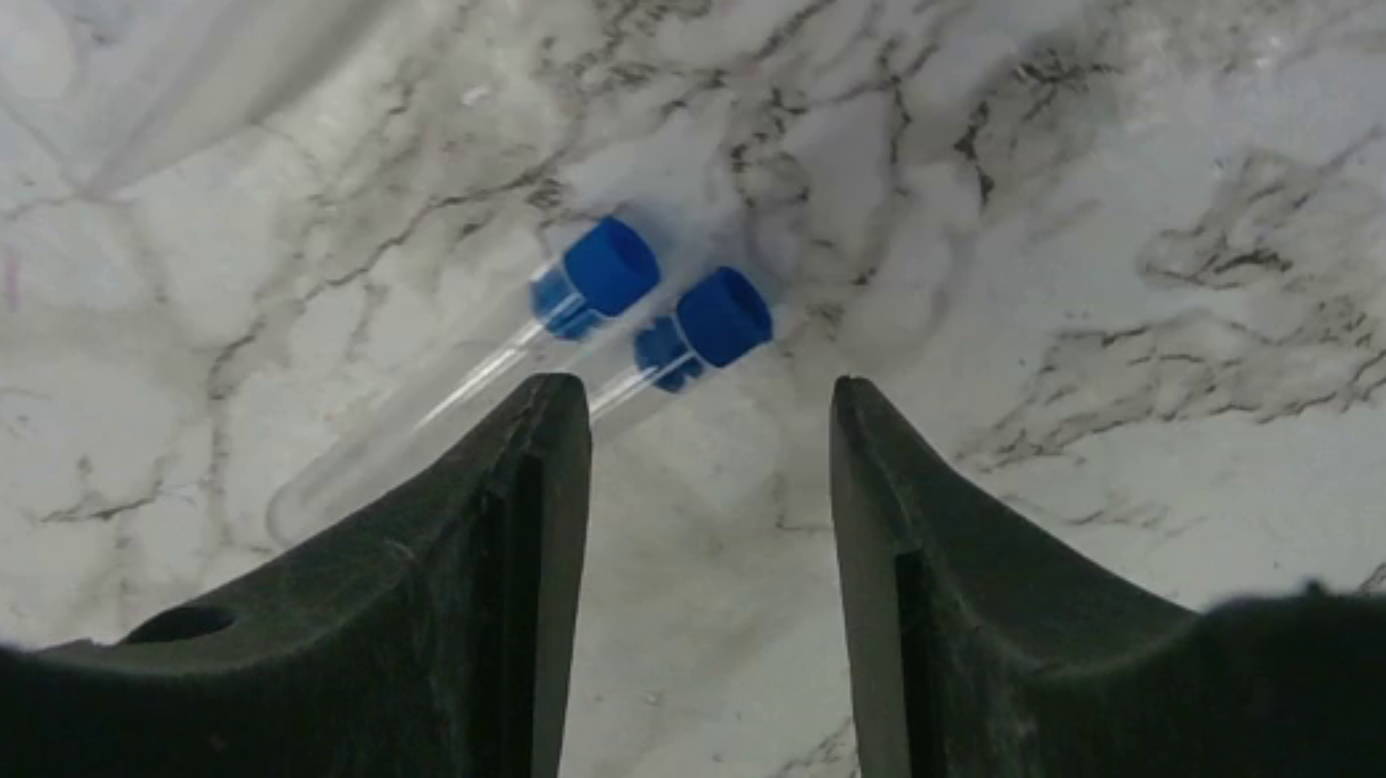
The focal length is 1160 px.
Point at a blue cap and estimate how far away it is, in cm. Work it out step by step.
Position in the image: (720, 310)
Endpoints: (701, 283), (748, 354)
Apparent size = sqrt((748 - 701)^2 + (354 - 283)^2) = 85 px
Actual size ≈ 1.2 cm
Depth = focal length * actual size / apparent size = 1160 * 1.2 / 85 = 16.4 cm
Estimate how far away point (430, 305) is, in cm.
18.4
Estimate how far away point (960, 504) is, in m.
0.099
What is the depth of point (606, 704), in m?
0.210
